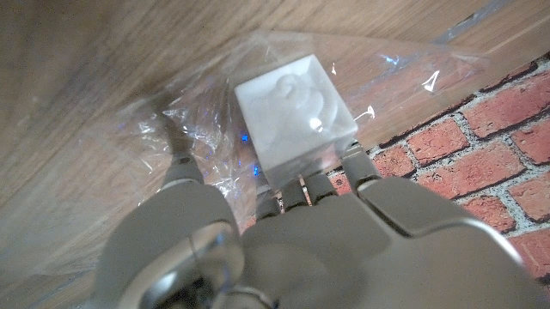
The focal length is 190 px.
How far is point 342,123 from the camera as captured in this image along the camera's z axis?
8.3cm

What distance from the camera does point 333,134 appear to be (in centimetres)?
8.3

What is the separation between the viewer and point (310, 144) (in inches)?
3.26

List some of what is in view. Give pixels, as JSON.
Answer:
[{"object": "white cube", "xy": [296, 116]}]
